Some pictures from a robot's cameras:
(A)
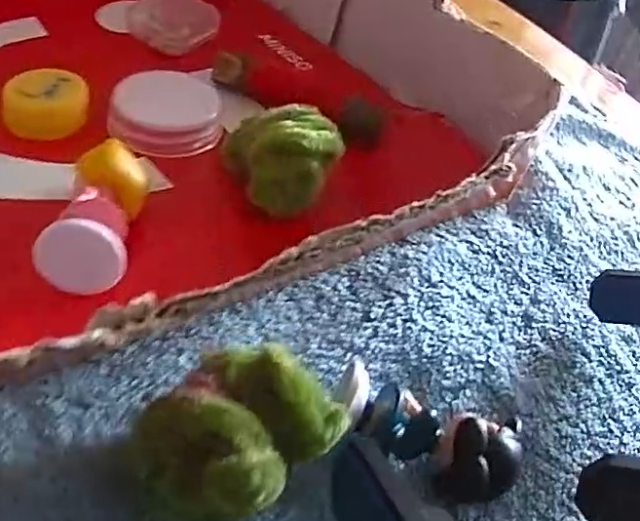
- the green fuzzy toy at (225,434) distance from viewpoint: 10 centimetres
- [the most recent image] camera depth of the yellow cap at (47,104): 17 centimetres
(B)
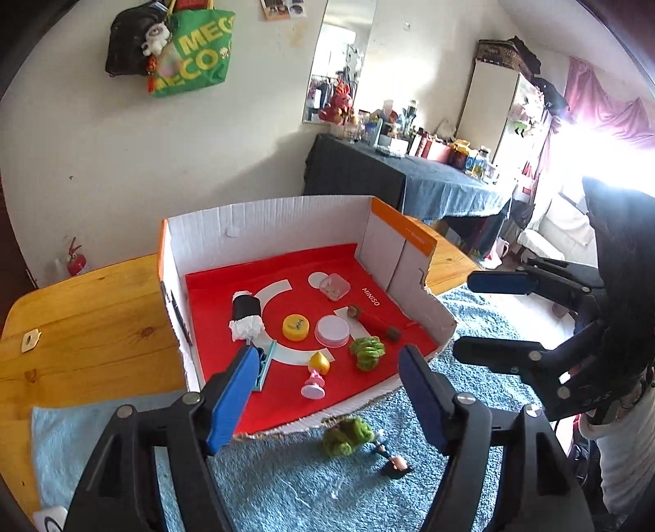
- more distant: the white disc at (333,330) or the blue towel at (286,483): The white disc
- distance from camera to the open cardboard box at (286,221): 32 centimetres
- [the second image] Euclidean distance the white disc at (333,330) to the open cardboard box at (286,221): 15 centimetres
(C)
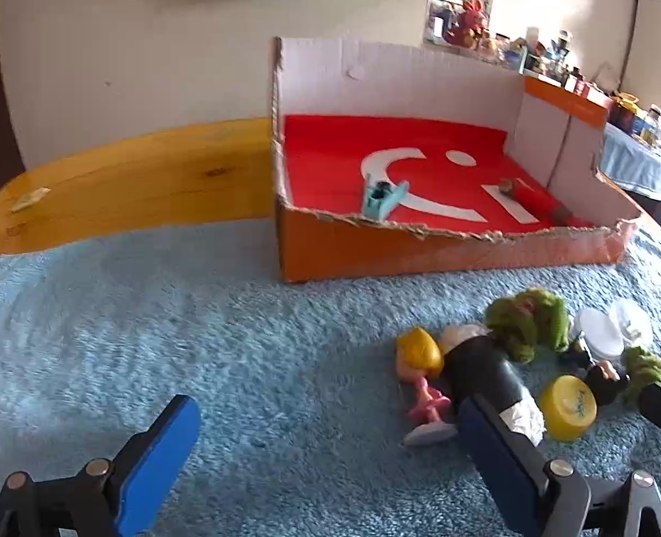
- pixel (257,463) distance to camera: 10 centimetres
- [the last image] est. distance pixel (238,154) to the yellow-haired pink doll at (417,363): 27 centimetres
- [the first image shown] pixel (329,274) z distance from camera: 18 centimetres
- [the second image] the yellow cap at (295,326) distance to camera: 28 centimetres
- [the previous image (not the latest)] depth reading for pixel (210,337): 26 centimetres
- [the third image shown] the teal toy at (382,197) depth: 22 centimetres
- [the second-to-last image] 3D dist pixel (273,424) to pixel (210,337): 12 centimetres
